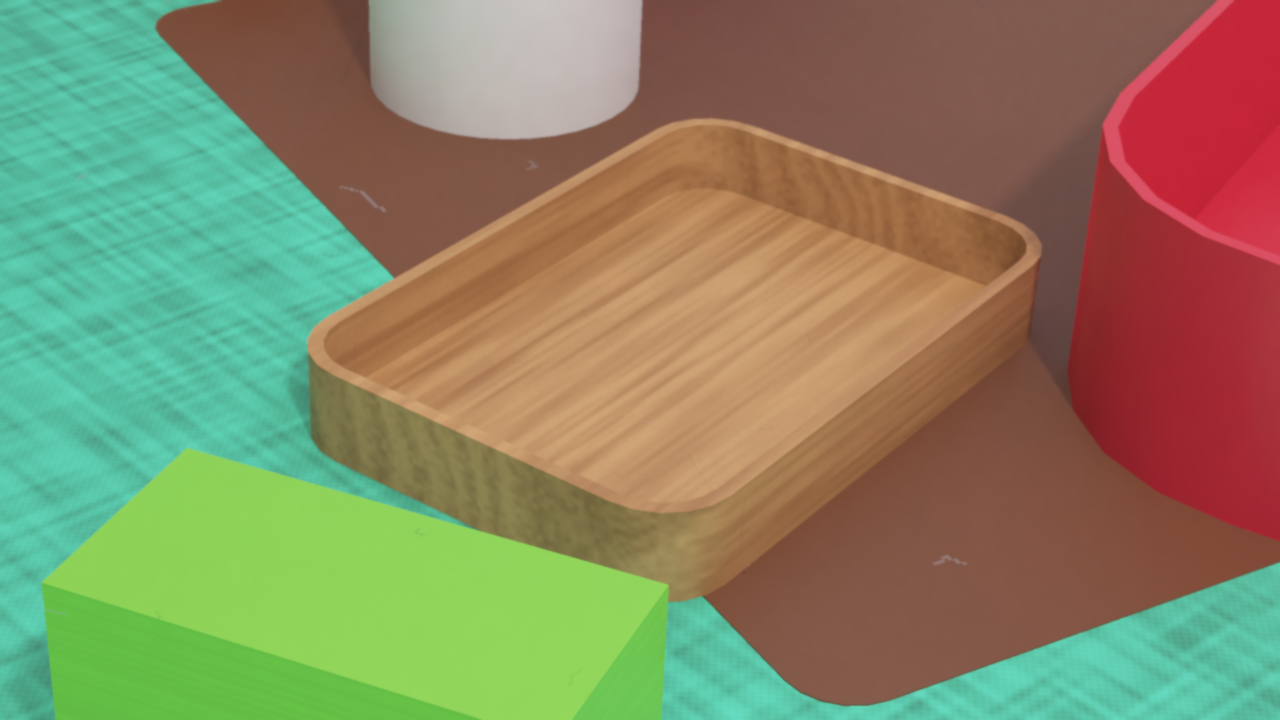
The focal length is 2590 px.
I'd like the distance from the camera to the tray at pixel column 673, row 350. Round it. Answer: Approximately 48 centimetres.
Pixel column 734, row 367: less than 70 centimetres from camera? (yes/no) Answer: Yes.
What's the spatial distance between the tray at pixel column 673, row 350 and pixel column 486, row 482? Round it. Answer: Approximately 6 centimetres.
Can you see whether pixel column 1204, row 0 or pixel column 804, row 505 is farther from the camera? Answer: Pixel column 1204, row 0.
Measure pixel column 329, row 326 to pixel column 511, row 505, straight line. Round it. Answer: Approximately 5 centimetres.
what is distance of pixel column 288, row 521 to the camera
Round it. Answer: Approximately 36 centimetres.
